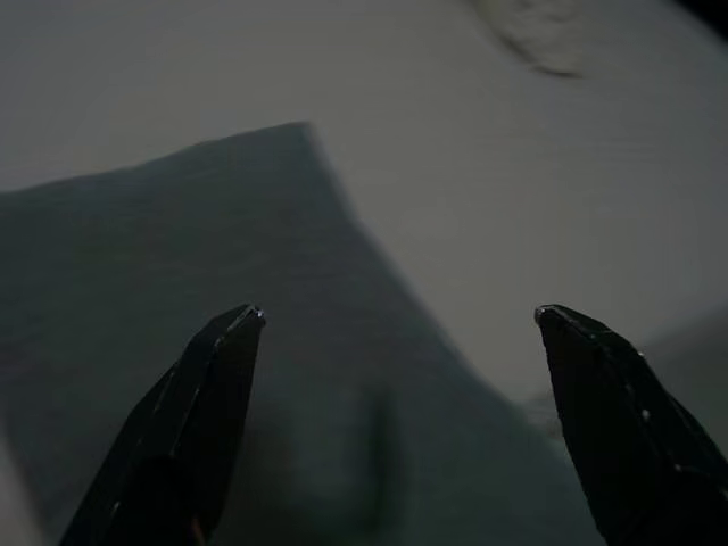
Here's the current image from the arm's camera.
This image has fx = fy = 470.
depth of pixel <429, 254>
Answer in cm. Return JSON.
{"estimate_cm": 40.4}
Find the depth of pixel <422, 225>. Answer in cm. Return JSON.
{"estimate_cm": 42.4}
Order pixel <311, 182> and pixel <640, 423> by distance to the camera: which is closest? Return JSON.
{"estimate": "pixel <640, 423>"}
